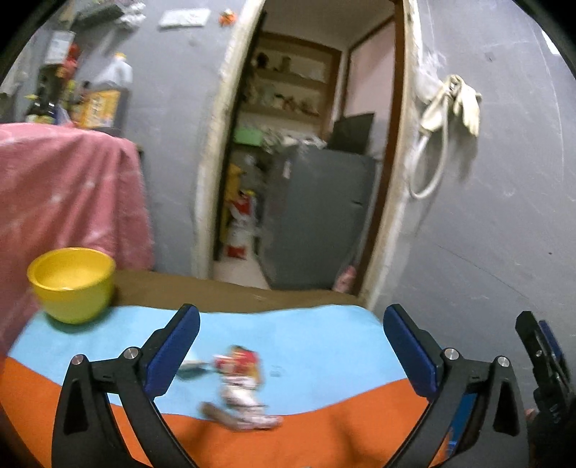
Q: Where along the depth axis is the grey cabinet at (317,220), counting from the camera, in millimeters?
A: 1160mm
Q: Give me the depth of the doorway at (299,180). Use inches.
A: 41.8in
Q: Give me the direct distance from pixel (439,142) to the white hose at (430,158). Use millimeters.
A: 87mm
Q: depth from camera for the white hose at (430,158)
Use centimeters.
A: 73.0cm
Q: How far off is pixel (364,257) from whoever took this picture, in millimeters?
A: 981mm
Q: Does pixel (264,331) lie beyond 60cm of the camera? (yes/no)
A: no
